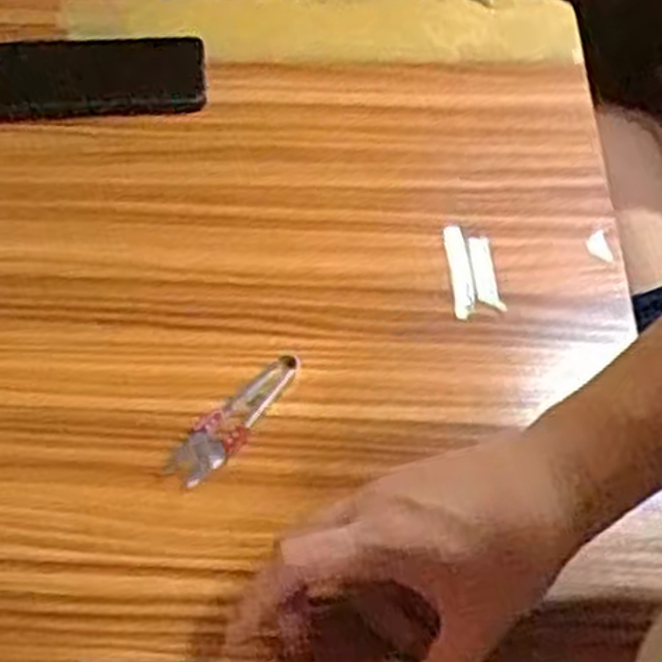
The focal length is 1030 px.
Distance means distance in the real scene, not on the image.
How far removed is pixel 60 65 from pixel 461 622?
0.534m

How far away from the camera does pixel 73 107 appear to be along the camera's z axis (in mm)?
743

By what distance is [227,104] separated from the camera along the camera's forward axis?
2.505ft

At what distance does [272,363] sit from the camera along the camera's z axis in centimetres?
62.0

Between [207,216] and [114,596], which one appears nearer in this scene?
[114,596]

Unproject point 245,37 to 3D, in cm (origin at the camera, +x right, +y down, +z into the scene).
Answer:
(-6.7, -22.9, 80.2)

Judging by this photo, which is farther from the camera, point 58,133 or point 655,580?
point 58,133

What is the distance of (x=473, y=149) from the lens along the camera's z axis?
2.444ft

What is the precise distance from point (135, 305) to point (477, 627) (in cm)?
30.1

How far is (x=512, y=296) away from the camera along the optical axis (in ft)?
2.172

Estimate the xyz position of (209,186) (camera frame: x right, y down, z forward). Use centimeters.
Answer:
(-8.4, -10.0, 71.2)

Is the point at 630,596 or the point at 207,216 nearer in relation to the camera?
the point at 630,596

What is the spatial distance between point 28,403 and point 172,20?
0.358 meters

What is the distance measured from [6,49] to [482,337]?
426 millimetres

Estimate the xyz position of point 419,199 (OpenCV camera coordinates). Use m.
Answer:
(0.060, -0.090, 0.710)

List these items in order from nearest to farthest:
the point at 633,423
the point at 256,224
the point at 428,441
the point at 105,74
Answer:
the point at 633,423 → the point at 428,441 → the point at 256,224 → the point at 105,74

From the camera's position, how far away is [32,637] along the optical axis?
50.8 cm

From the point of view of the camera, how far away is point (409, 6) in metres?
0.839

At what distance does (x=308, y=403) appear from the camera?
1.962 ft

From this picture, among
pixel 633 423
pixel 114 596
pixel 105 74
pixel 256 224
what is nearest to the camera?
pixel 633 423

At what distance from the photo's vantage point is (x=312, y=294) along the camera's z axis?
65.7 centimetres

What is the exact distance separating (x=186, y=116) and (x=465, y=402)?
307 millimetres

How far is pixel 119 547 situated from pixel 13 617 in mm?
63
